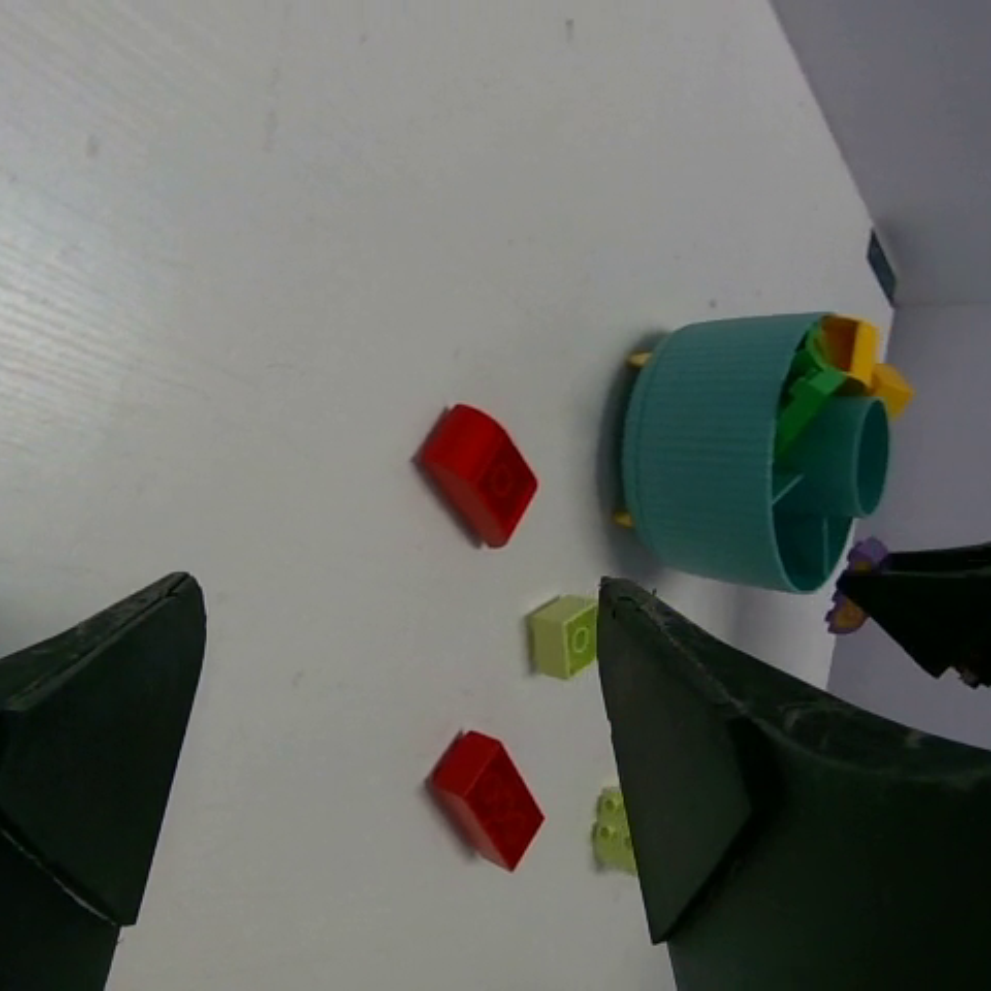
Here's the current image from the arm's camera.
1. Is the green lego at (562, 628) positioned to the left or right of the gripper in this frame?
The answer is right.
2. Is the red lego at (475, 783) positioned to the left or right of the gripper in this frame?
The answer is right.
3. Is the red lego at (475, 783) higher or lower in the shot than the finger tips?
In the shot, the red lego at (475, 783) appears lower than the finger tips.
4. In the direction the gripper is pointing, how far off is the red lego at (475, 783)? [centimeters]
4.9 cm along the approach axis.
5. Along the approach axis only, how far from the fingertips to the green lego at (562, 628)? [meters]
0.121 m along the approach axis.
